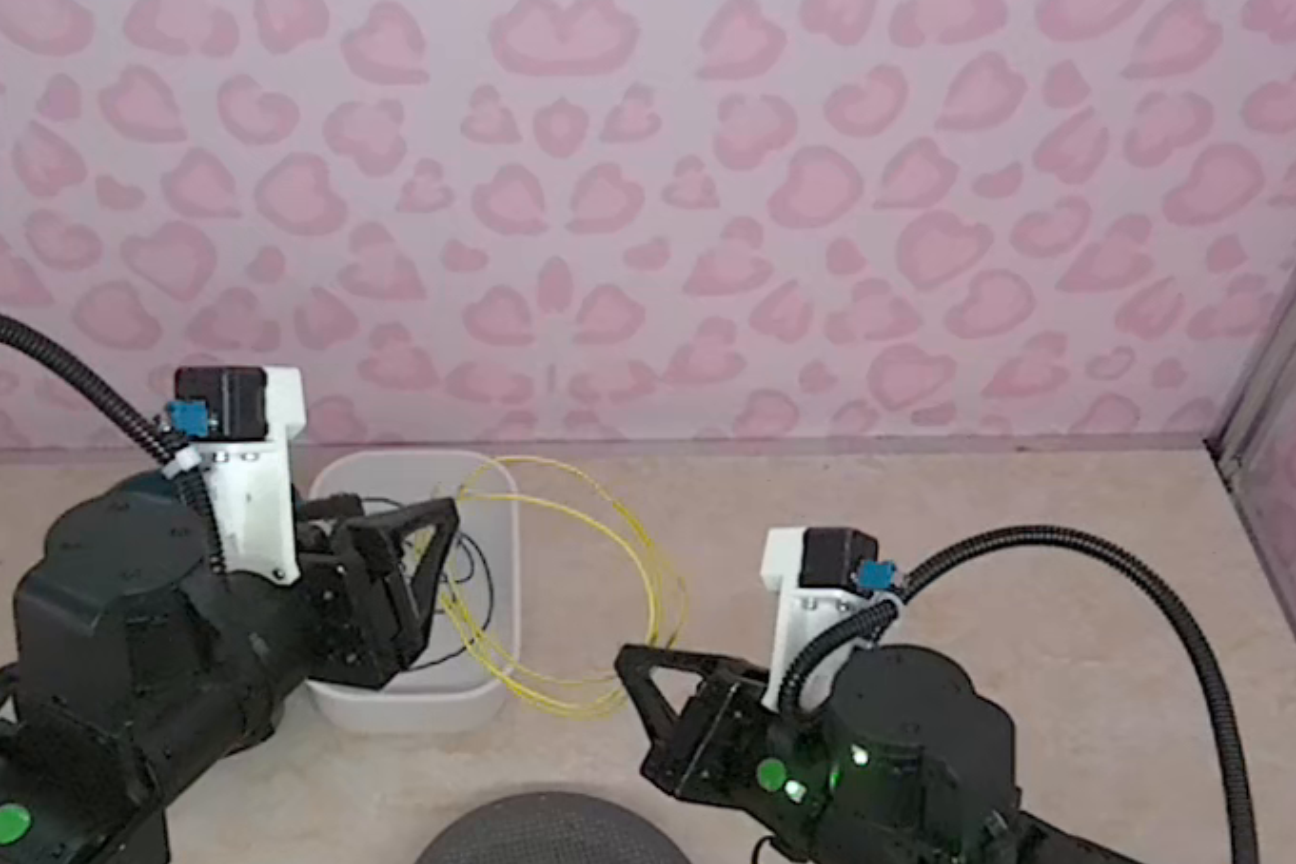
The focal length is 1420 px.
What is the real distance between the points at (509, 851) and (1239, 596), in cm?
65.7
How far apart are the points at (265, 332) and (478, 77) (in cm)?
28.7
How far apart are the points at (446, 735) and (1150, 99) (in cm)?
68.4
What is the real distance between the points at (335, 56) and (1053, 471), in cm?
69.6
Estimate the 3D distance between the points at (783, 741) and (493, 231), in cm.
57.4
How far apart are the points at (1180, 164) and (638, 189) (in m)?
0.402
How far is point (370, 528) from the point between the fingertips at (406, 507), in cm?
9.1
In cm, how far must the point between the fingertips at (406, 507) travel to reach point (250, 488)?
10.9
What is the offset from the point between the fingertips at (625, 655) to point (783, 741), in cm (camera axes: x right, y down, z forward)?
6.3, 3.4, -9.7
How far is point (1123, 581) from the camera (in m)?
0.663
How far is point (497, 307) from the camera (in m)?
1.157
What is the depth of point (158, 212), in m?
1.082
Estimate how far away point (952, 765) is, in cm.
54.6
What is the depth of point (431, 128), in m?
1.034
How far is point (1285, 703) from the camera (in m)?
1.064
